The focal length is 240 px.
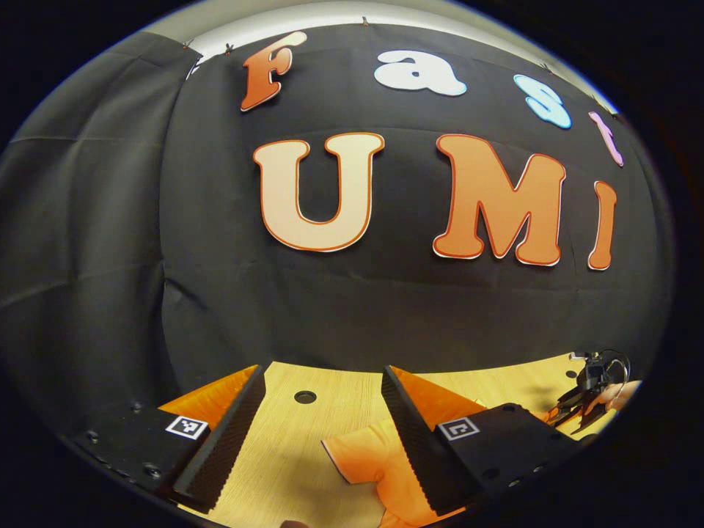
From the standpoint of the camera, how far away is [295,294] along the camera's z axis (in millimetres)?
590

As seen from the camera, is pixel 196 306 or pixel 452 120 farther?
pixel 196 306

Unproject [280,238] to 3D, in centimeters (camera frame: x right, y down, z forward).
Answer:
(-17.6, -7.2, 55.7)

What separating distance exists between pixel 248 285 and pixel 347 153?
0.465 m

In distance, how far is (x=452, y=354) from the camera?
0.565 m

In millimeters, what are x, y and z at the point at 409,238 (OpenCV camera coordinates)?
(129, -64, 508)

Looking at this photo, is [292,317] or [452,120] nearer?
[452,120]

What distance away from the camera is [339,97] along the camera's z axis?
44.4cm

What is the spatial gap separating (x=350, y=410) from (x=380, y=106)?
2.675 ft

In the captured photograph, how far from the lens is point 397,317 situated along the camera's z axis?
22.31 inches

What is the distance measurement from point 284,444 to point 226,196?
0.694 m

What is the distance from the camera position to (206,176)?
0.507m

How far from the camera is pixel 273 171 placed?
521 millimetres

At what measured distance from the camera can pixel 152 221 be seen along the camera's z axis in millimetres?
442

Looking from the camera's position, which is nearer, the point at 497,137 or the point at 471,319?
the point at 497,137

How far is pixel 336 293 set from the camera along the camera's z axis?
574 mm

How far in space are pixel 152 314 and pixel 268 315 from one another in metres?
0.342
